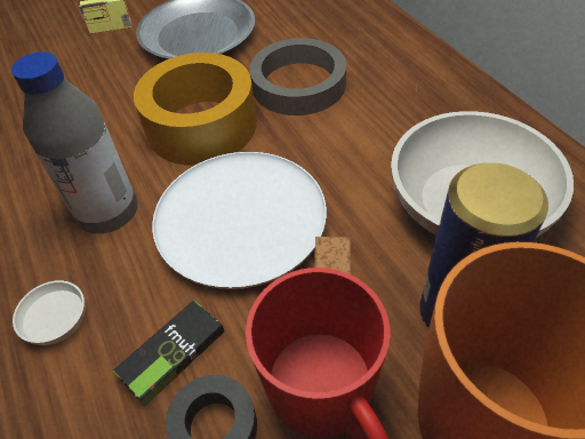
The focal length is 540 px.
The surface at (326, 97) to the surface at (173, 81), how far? 6.0 in
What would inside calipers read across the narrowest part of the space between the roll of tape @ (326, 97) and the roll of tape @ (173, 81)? 0.4 in
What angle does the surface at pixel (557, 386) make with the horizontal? 85°
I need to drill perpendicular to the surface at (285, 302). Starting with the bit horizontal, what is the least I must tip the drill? 3°
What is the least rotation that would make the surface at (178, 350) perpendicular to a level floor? 90°
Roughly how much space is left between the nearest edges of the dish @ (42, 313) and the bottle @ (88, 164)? 2.2 in
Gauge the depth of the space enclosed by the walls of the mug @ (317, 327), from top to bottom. 2.9 in
